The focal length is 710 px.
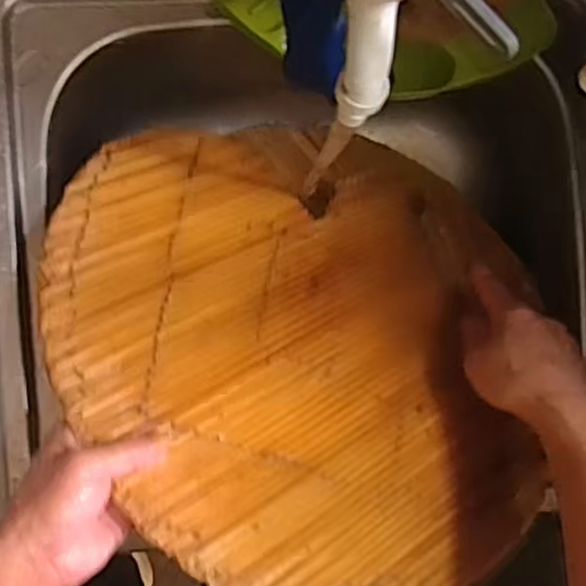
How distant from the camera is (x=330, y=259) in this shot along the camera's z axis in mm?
532

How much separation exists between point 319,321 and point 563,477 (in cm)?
18.8

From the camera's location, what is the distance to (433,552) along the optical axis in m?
0.459

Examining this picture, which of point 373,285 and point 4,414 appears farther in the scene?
point 373,285

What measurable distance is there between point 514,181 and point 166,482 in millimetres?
407

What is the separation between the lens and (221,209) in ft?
1.675

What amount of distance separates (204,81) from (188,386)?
0.417 m

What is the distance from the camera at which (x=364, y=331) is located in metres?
0.515

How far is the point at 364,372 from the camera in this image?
0.498 metres

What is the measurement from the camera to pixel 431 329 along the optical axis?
1.760 feet

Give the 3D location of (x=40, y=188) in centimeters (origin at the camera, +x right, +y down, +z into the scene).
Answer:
(-18.2, -7.3, 51.2)

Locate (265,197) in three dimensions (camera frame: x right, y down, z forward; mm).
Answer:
(-21, -69, 533)

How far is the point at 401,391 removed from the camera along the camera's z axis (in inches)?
19.82

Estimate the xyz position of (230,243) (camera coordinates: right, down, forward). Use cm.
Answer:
(-4.5, -3.3, 50.1)

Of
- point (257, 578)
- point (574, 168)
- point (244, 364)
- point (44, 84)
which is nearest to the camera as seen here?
point (257, 578)

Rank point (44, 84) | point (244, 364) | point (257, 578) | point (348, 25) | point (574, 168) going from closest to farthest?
point (348, 25), point (257, 578), point (244, 364), point (44, 84), point (574, 168)

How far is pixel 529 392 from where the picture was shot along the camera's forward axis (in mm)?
444

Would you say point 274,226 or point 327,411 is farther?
point 274,226

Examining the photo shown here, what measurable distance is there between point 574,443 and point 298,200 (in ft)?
0.851

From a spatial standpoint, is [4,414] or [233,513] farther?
[4,414]

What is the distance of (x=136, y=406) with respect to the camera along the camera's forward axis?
0.422m

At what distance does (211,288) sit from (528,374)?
0.212 m

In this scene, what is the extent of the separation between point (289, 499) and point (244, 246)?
17.9cm
